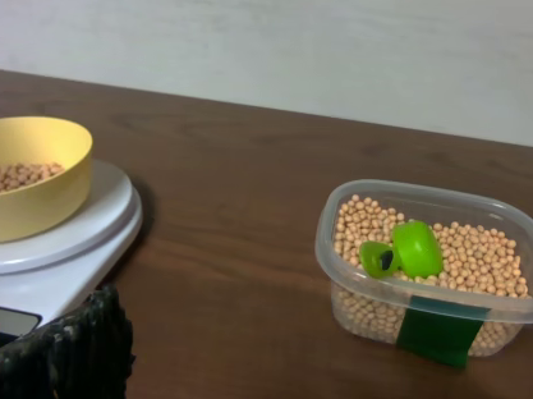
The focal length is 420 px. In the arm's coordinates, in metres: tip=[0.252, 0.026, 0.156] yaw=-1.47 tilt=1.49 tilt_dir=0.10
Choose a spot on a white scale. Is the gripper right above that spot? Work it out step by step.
White scale: at (0, 287)
Going straight down, the gripper lands: below the picture
Gap right in the picture ≈ -0.203 m
Gap up in the picture ≈ 0.132 m
Picture right, in the arm's axes = (cos(yaw), sin(yaw)) = (cos(-1.47), sin(-1.47)) = (0.101, -0.995)
Picture up, in the arm's axes = (-sin(yaw), cos(yaw)) = (0.995, 0.101)
Move = gap right · picture right + gap up · picture up = -0.203 · (0.101, -0.995) + 0.132 · (0.995, 0.101) = (0.111, 0.215) m
Goal = tip + move = (0.252, 0.026) + (0.111, 0.215) = (0.363, 0.241) m
Length of the move = √(0.111² + 0.215²) = 0.242 m
Lined up (within 0.02 m)? 0.242 ≥ 0.02, so no
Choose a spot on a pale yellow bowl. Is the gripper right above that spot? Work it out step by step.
Pale yellow bowl: at (3, 216)
Going straight down, the gripper lands: below the picture
Gap right in the picture ≈ -0.197 m
Gap up in the picture ≈ 0.146 m
Picture right, in the arm's axes = (cos(yaw), sin(yaw)) = (cos(-1.47), sin(-1.47)) = (0.101, -0.995)
Picture up, in the arm's axes = (-sin(yaw), cos(yaw)) = (0.995, 0.101)
Move = gap right · picture right + gap up · picture up = -0.197 · (0.101, -0.995) + 0.146 · (0.995, 0.101) = (0.125, 0.211) m
Goal = tip + move = (0.252, 0.026) + (0.125, 0.211) = (0.377, 0.237) m
Length of the move = √(0.125² + 0.211²) = 0.245 m
Lined up (within 0.02 m)? 0.245 ≥ 0.02, so no
